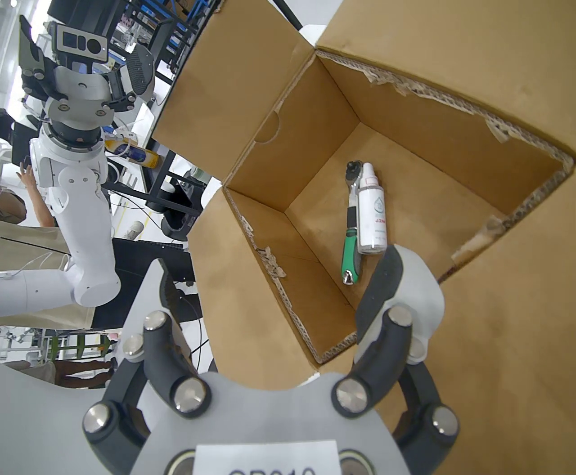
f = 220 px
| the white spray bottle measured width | 3.8 centimetres |
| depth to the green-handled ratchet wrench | 34.4 centimetres |
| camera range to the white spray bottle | 31.5 centimetres |
